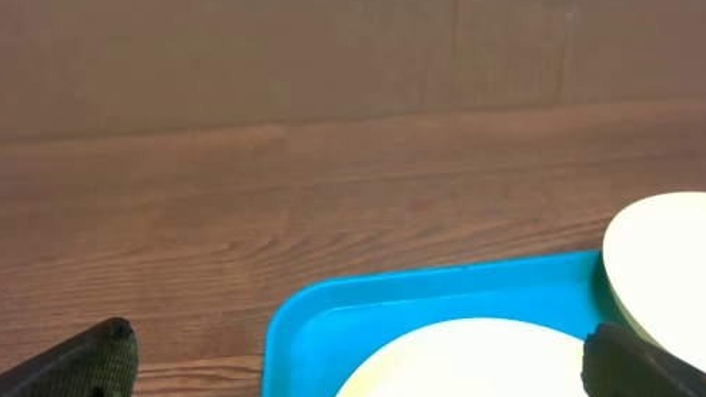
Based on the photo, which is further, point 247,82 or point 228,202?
point 247,82

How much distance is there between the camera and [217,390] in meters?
0.281

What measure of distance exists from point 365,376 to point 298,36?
1.455ft

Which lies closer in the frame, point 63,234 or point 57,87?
point 63,234

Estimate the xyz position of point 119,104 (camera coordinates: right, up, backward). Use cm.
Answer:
(-30.8, 12.3, -60.9)

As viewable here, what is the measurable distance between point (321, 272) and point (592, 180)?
290 mm

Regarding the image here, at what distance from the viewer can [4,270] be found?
0.389m

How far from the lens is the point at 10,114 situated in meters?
0.611

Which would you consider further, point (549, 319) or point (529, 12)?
point (529, 12)

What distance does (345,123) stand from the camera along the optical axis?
606 millimetres

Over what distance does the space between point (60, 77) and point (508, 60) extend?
57.9 centimetres

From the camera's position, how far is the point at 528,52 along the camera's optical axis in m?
0.592

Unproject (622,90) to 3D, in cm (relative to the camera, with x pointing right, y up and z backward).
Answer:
(37.3, 14.9, -62.4)

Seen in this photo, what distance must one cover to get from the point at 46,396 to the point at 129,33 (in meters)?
0.591

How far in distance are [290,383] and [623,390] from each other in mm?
230

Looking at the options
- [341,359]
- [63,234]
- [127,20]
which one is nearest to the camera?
[341,359]

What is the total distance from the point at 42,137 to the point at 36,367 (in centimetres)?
67.9

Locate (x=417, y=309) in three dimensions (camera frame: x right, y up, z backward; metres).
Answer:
(0.044, -0.076, -0.322)

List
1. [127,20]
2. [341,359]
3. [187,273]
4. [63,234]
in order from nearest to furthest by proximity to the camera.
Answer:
1. [341,359]
2. [187,273]
3. [63,234]
4. [127,20]

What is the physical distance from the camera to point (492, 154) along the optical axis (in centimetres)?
51.3

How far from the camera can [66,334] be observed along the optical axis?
32.6 cm

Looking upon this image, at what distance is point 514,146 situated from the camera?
52.6 cm

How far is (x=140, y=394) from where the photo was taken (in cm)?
28.2
